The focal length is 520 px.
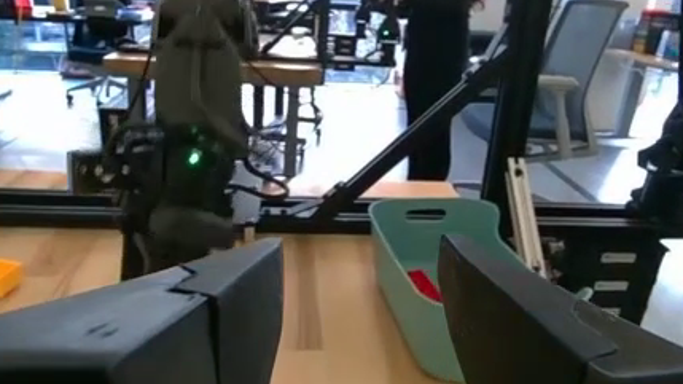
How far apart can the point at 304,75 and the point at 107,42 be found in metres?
2.37

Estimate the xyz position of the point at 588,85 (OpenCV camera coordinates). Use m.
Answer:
(1.122, -0.489, 2.385)

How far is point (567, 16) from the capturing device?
2565 millimetres

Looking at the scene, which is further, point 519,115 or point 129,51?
point 129,51

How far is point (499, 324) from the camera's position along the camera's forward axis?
79mm

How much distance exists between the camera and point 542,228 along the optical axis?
0.69 m

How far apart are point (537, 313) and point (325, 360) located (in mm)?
391

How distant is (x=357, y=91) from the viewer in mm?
3781

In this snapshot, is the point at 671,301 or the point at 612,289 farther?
the point at 671,301

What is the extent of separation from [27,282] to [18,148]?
2986 millimetres

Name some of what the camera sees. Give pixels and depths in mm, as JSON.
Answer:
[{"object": "table", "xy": [355, 295], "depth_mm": 531}]

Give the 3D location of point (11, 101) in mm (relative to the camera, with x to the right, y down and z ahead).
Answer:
(-2589, -710, 3857)

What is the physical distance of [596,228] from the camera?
0.69 metres

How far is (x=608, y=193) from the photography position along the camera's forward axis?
2.97 meters

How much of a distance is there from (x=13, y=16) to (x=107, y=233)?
3.62m

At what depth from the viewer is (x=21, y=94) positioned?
3948 mm

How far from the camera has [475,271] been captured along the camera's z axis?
0.285ft

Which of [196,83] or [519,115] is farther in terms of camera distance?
[519,115]
